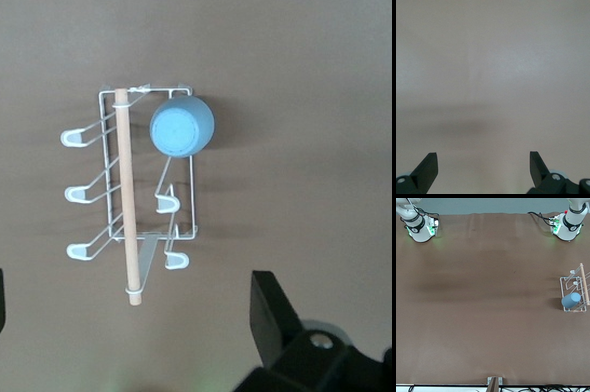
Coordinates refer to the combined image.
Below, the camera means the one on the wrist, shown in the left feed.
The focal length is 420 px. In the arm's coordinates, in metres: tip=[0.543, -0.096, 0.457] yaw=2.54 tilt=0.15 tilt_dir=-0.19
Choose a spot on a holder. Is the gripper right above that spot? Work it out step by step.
Holder: pixel (123, 198)
Where the gripper would land: (181, 153)
Offset right in the picture: about -0.063 m
Offset up in the picture: about -0.047 m
Picture right, in the arm's axes = (cos(yaw), sin(yaw)) = (cos(2.54), sin(2.54)) = (-0.824, 0.566)
Picture up, in the arm's axes = (-sin(yaw), cos(yaw)) = (-0.566, -0.824)
Move = offset right * picture right + offset up * picture up = -0.063 * (-0.824, 0.566) + (-0.047) * (-0.566, -0.824) = (0.079, 0.003) m
New position = tip + move = (0.543, -0.096) + (0.079, 0.003) = (0.622, -0.093) m
Distance to move = sqrt(0.079^2 + 0.003^2) = 0.079 m
Lined up (within 0.02 m)? 0.079 >= 0.02, so no
